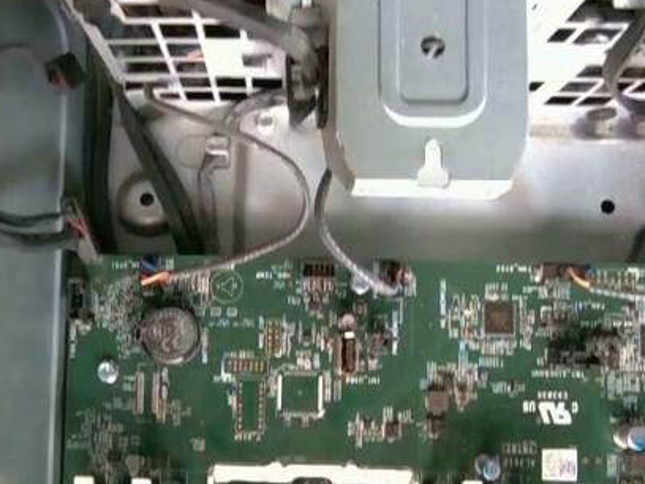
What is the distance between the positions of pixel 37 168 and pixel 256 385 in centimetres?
10.9

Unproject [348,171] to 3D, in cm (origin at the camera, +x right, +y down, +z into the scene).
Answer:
(0.6, -1.7, 16.2)

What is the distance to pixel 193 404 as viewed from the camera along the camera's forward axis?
22.7 cm

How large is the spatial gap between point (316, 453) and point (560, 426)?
0.091 meters

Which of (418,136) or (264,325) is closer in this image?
(418,136)

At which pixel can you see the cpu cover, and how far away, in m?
[310,483], 0.225 m

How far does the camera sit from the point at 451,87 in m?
0.164

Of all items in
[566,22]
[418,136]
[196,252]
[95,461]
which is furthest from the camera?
[196,252]

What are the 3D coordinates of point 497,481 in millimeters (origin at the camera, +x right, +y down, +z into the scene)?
(62, 85, 220)

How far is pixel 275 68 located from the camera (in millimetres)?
223

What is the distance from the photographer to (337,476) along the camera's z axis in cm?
22.6

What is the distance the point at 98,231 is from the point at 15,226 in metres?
0.074

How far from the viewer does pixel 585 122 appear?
10.60 inches

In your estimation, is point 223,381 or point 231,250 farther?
point 231,250

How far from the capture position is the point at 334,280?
23.7cm

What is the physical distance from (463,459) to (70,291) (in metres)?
0.159

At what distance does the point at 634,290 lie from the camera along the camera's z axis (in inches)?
9.65

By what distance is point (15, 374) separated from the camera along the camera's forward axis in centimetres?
18.7
